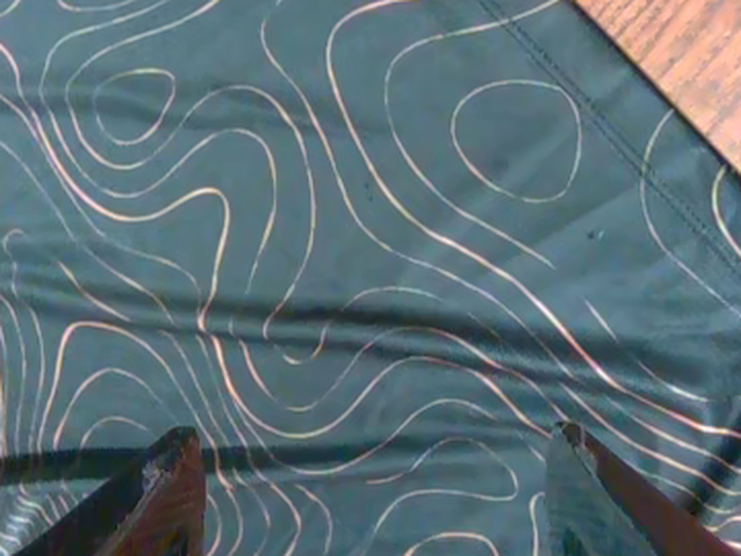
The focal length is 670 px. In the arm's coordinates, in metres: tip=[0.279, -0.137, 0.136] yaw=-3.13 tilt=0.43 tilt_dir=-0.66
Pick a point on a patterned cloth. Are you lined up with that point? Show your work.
Patterned cloth: pixel (233, 176)
Spot straight below the gripper: (516, 266)
Error right in the picture ≈ -0.113 m
Error up in the picture ≈ 0.028 m
Picture right, in the arm's axes = (cos(yaw), sin(yaw)) = (cos(-3.13), sin(-3.13)) = (-1.000, -0.012)
Picture up, in the arm's axes = (-sin(yaw), cos(yaw)) = (0.012, -1.000)
Move = error right · picture right + error up · picture up = -0.113 · (-1.000, -0.012) + 0.028 · (0.012, -1.000) = (0.113, -0.027) m
Goal = tip + move = (0.279, -0.137) + (0.113, -0.027) = (0.392, -0.164) m
Length of the move = √(0.113² + (-0.027)²) = 0.116 m
Lined up (within 0.02 m)? 0.116 ≥ 0.02, so no
